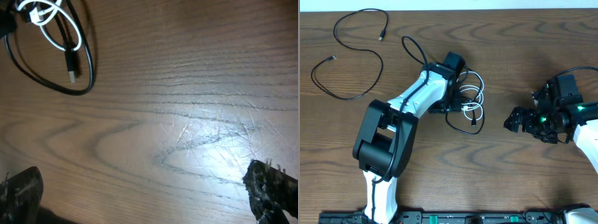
Could you estimate how far the point at (96, 114) is from the camera? Use a full sentence.
Answer:
The distance from the camera to the point at (96, 114) is 0.238 m.
Depth estimate for the point at (291, 75), please. Use a full sentence.
Answer:
From where the picture was taken, the point at (291, 75) is about 0.149 m away.
So is the tabletop located at (190, 94) further from the camera than 0.1 m, would you say? Answer yes or no.
Answer:
yes
Now find how far the point at (176, 88) is from the tabletop located at (190, 94). Use a full sentence.
Answer:
A straight line from the tabletop located at (190, 94) to the point at (176, 88) would be 0.014 m long.
